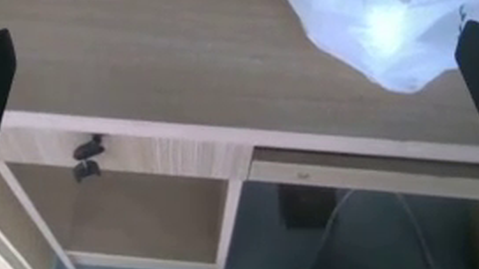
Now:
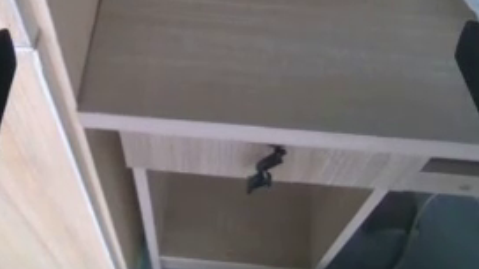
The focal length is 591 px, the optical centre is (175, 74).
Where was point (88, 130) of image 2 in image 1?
out of view
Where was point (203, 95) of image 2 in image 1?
[15, 84]
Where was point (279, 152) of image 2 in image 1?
[95, 140]
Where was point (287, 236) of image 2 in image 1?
[196, 231]
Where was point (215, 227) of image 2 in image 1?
[125, 222]
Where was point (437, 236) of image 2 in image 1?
[354, 230]
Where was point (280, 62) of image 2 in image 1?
[98, 51]
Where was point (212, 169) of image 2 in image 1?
[53, 159]
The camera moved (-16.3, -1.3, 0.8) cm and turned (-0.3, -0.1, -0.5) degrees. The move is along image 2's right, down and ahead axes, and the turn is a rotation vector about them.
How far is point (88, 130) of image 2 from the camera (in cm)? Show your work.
Match in image 1: out of view, so can't triangulate
Estimated depth ≈ 54.5 cm
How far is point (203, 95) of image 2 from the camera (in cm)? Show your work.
Match in image 1: (15, 84)
Lens distortion: small
With the camera's turn undone = (15, 84) rotated by (0.3, 0.1, 0.5) degrees = (16, 80)
Shift in x = 16 − 203 = -187 px
Pixels from centre = 16 − 175 = -159 px
Depth = (focal length × move right − pixels from centre × move ahead) / shift = (591 × (-16.3) − (-159) × 0.8) / (-187) = (-9633.3 − (-127.2)) / (-187) = -9506.1 / (-187) = 50.8 cm
